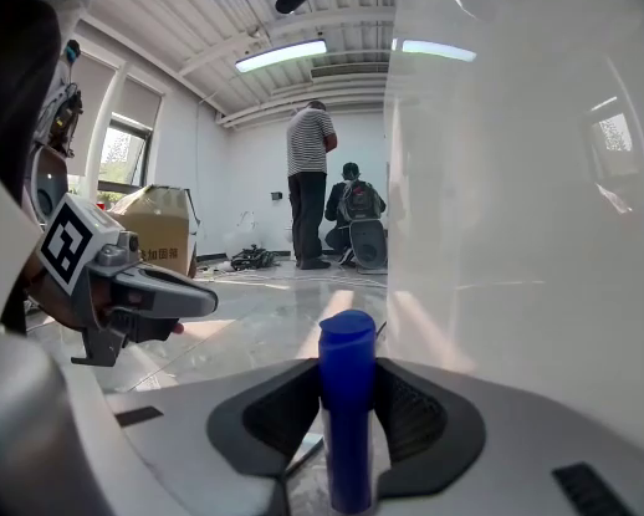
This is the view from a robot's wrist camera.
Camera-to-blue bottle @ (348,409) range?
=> Around 0.07 metres.
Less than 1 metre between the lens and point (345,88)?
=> No.
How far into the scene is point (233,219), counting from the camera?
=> Around 3.35 metres.
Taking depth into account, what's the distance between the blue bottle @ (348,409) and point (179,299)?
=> Around 0.17 metres.
